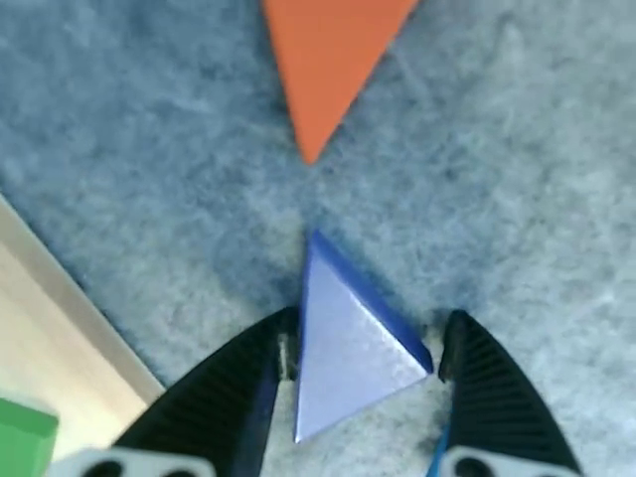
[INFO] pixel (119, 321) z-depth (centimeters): 12.3
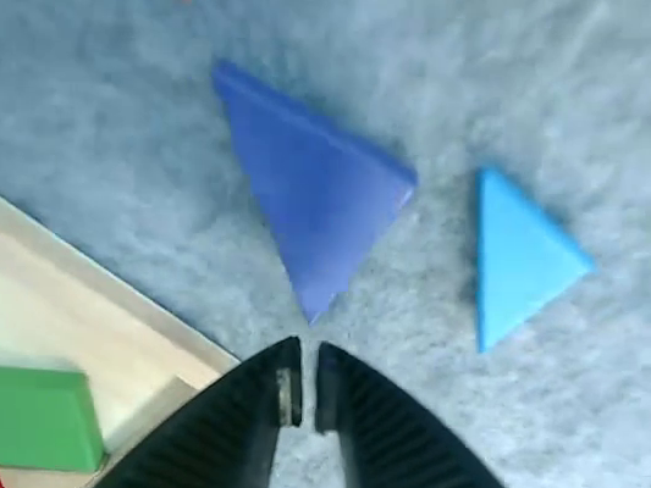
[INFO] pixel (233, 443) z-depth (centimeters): 9.2
